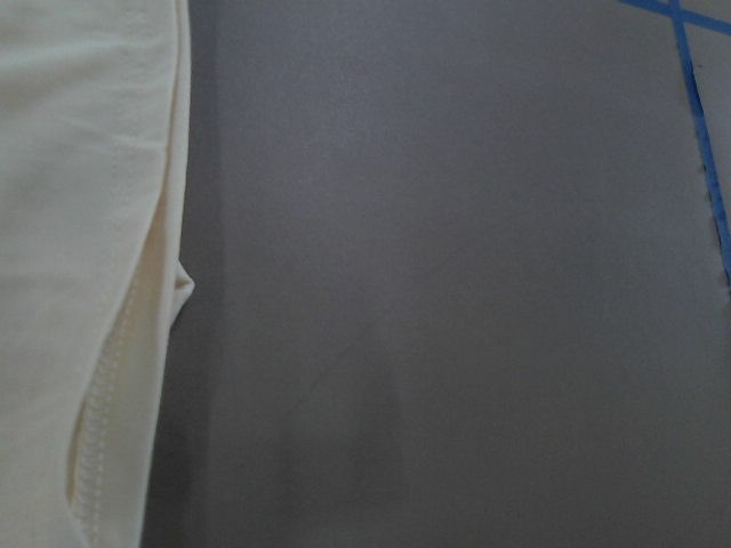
Query: Depth order question: does pixel (639, 101) come after pixel (22, 25) going away from the camera?
Result: yes
Query: Depth order question: does pixel (465, 236) come after pixel (121, 218) going away from the camera?
Result: yes
Query: How far into the scene is pixel (178, 352), counting from the camera in centimeters? Digits only.
Result: 19
Query: Distance of pixel (93, 75) from the lens in centimeters? Digits only.
Result: 20
Query: What is the distance between the camera and pixel (297, 293) in centimeters? Digits only.
Result: 21
Query: I need the actual distance from pixel (93, 75) to pixel (465, 236), not the on-screen one. Answer in centimeters. Digits only.
Result: 17
